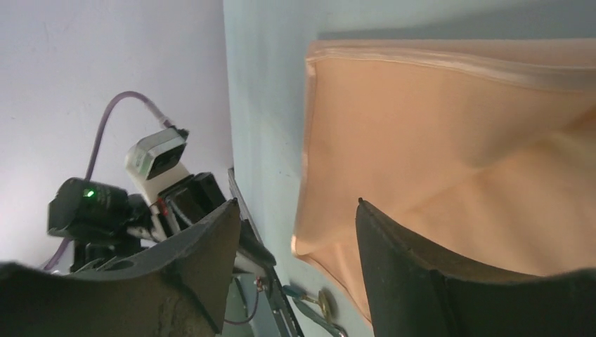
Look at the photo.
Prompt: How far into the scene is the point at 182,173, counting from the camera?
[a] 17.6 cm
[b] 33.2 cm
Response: [b] 33.2 cm

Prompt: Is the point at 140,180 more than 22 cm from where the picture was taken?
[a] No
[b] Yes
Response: [b] Yes

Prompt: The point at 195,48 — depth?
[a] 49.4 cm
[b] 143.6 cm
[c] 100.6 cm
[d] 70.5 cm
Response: [d] 70.5 cm

